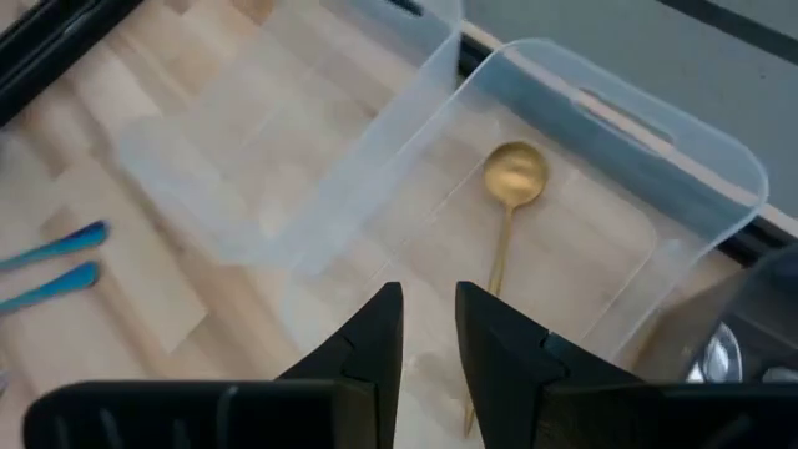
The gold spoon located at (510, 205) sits 16.3cm from the gripper's fingertips.
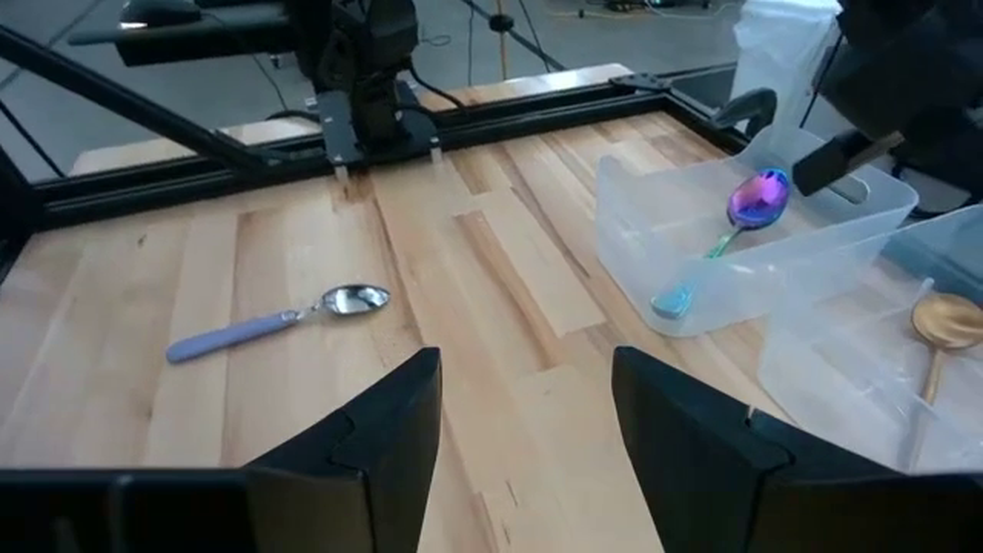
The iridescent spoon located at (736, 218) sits 37.4cm from the gripper's fingertips.
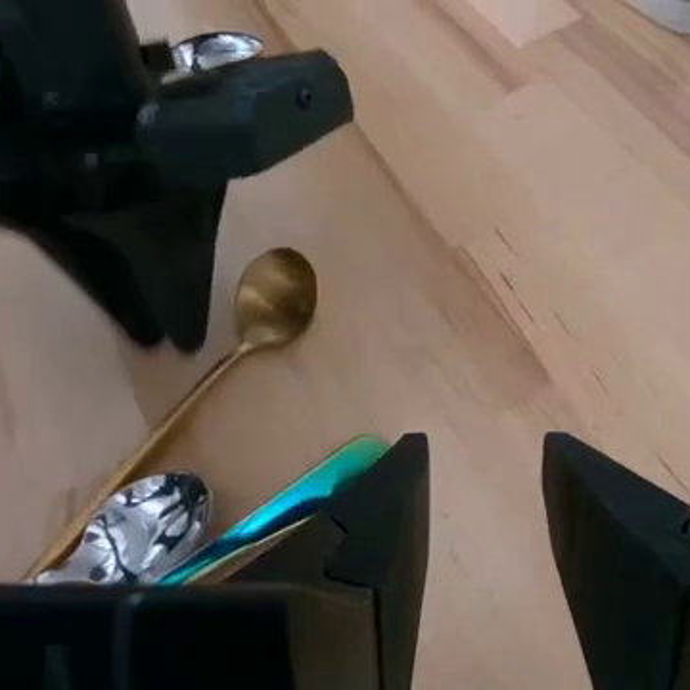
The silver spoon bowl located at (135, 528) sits 14.6cm from the gripper's fingertips.
